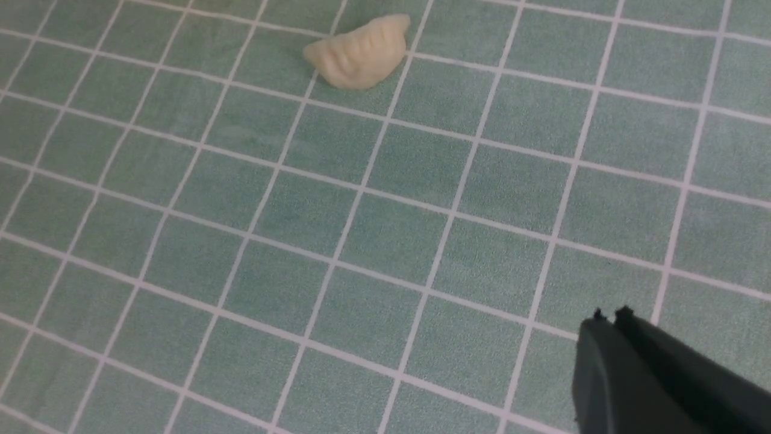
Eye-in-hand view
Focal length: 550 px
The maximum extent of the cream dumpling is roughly 5.0 centimetres.
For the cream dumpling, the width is 3.0 centimetres.
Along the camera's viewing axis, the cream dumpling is 27.8 centimetres out.
